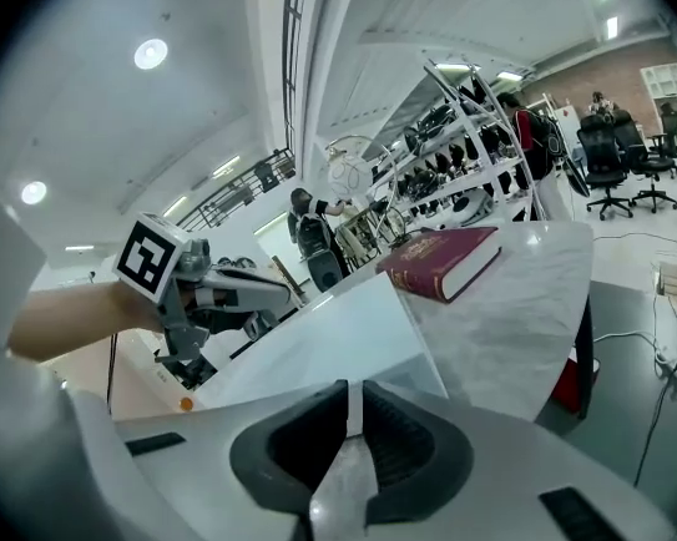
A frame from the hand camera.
The range from the camera to the surface at <359, 286> is 0.35 meters.
Measured from the camera, the dark red book at <445, 259> is 0.26 meters away.
In this photo, of the surface at <242, 142> and the surface at <448, 234>, the one closer to the camera is the surface at <448, 234>.
Measured from the camera, the surface at <201, 152> is 5.29 meters away.
Measured from the camera, the surface at <323, 126> is 2.54 meters away.
Between the surface at <474, 197> and the surface at <382, 166>, the object deeper in the scene is the surface at <382, 166>.
